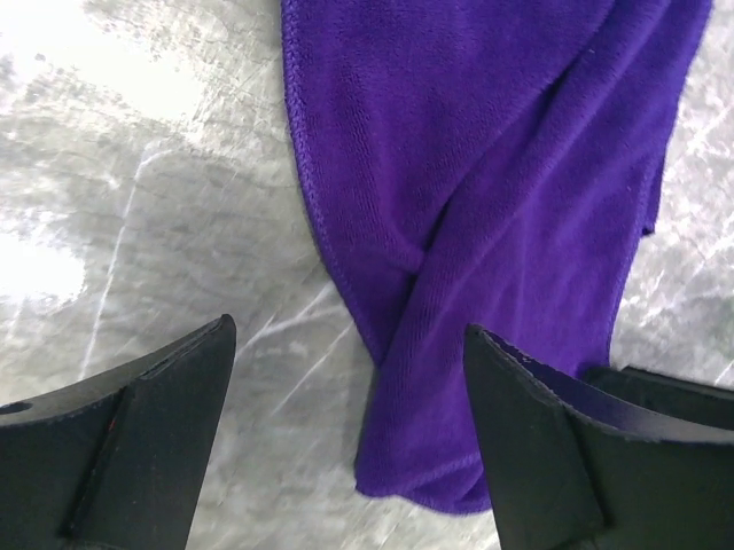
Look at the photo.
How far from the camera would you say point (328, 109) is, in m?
0.160
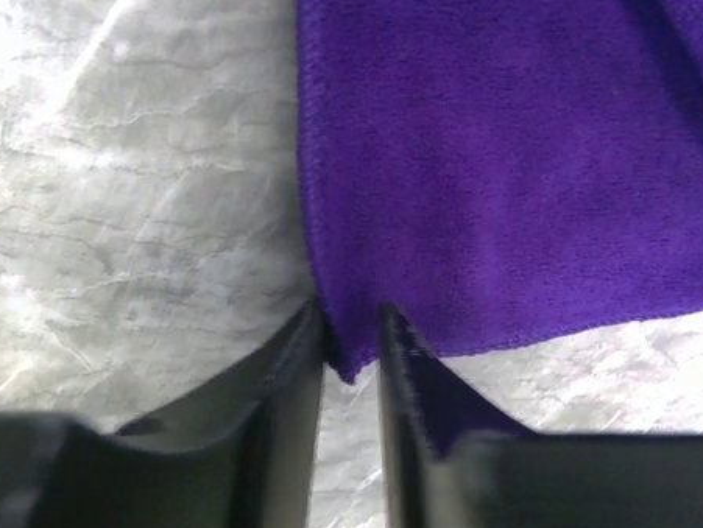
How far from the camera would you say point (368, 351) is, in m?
0.156
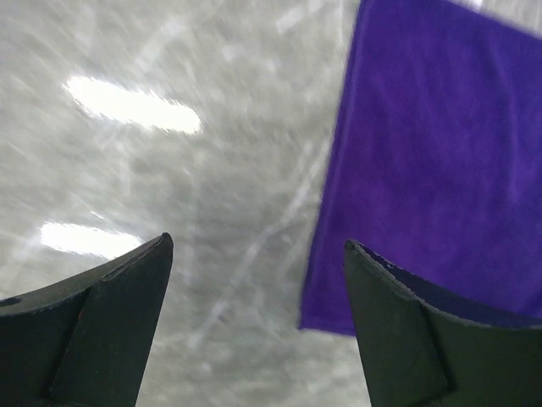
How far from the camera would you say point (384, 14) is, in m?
0.253
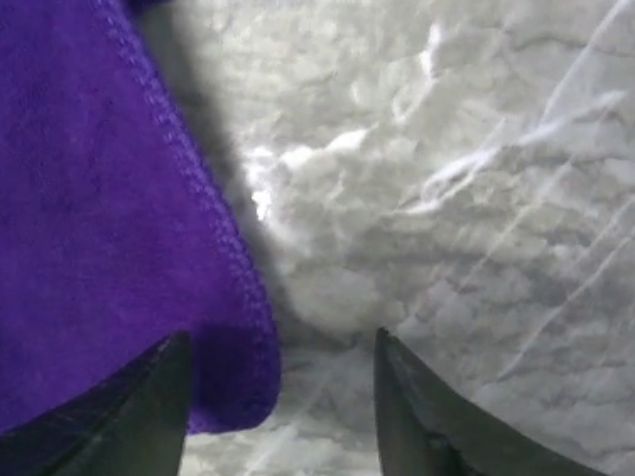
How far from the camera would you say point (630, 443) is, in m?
0.145
